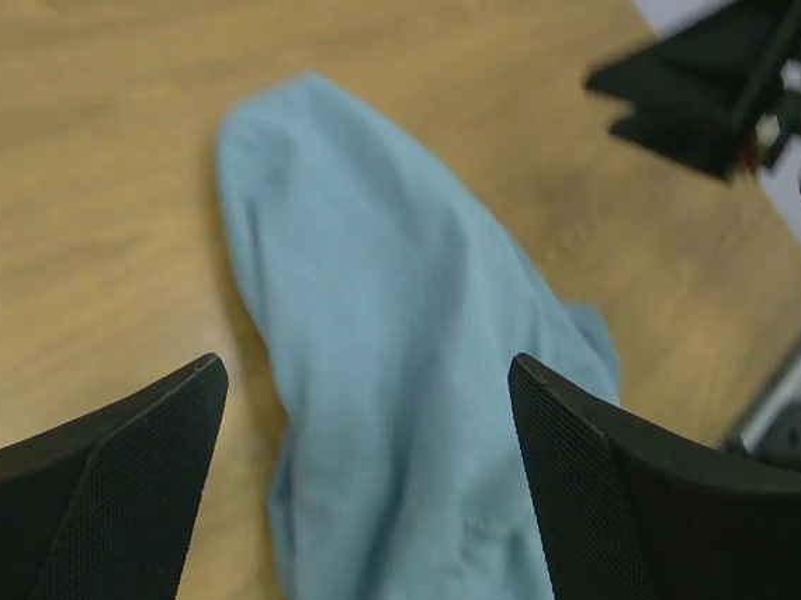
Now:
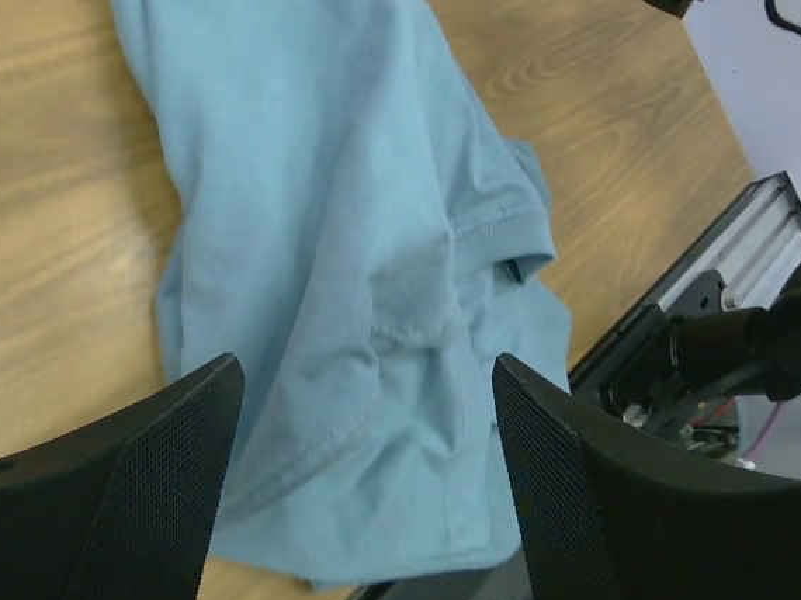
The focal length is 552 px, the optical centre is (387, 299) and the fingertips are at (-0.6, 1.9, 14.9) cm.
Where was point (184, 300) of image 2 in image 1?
[296, 514]
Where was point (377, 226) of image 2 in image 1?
[461, 451]
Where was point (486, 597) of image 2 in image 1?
out of view
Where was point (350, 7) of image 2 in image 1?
[424, 234]
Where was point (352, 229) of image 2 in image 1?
[439, 451]
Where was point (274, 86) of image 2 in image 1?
[363, 310]
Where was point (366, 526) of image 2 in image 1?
out of view
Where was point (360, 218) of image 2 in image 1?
[445, 439]
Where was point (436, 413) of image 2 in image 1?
[523, 594]
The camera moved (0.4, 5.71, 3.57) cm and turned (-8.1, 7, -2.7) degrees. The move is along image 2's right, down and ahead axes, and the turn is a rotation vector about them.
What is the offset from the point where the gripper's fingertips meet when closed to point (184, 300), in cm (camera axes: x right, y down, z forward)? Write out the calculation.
Match in image 1: (296, 514)
Lens distortion: small
Without the rotation = (296, 514) rotated by (8.1, -7, 2.7) degrees = (222, 427)
Disparity in y = 427 - 300 = 127 px
Pixels from centre = 427 - 299 = 128 px
Depth = (focal length × move down - pixels from centre × move ahead) / disparity = (552 × 5.71 - 128 × 3.57) / 127 = (3151.92 - 456.96) / 127 = 2694.96 / 127 = 21.2 cm
Right of the camera = (x - centre x) × depth / focal length = (184 - 387) × 21.2 / 552 = -7.8 cm
Down from the camera = (y - centre y) × depth / focal length = (300 - 299) × 21.2 / 552 = 0.0 cm
From the fingertips = (right, down, depth) - fingertips = (-7.8, 0.0, 21.2) - (-0.6, 1.9, 14.9) = (-7.2, -1.9, 6.3) cm
Between the fingers? no
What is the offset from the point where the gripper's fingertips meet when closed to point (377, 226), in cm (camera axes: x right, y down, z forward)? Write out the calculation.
Match in image 1: (461, 451)
Lens distortion: small
Without the rotation = (461, 451) rotated by (8.1, -7, 2.7) degrees = (387, 370)
Disparity in y = 370 - 226 = 144 px
Pixels from centre = 370 - 299 = 71 px
Depth = (focal length × move down - pixels from centre × move ahead) / disparity = (552 × 5.71 - 71 × 3.57) / 144 = (3151.92 - 253.47) / 144 = 2898.45 / 144 = 20.1 cm
Right of the camera = (x - centre x) × depth / focal length = (377 - 387) × 20.1 / 552 = -0.4 cm
Down from the camera = (y - centre y) × depth / focal length = (226 - 299) × 20.1 / 552 = -2.7 cm
From the fingertips = (right, down, depth) - fingertips = (-0.4, -2.7, 20.1) - (-0.6, 1.9, 14.9) = (0.2, -4.6, 5.2) cm
Between the fingers? no
